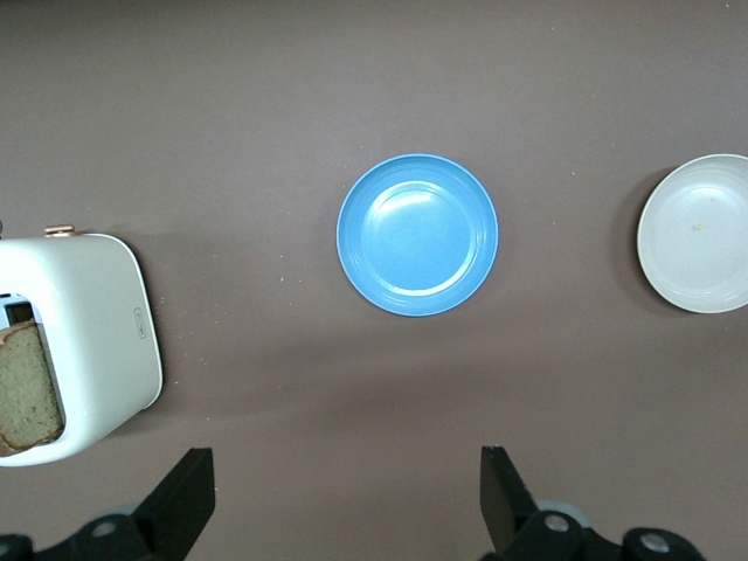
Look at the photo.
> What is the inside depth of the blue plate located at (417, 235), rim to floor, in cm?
1.4 cm
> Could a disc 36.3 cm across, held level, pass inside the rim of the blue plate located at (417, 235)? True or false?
False
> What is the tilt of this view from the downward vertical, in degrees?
6°
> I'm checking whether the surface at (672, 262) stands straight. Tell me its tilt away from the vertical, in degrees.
86°
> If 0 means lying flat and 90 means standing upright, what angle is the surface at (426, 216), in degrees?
2°
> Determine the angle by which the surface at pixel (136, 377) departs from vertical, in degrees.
0°
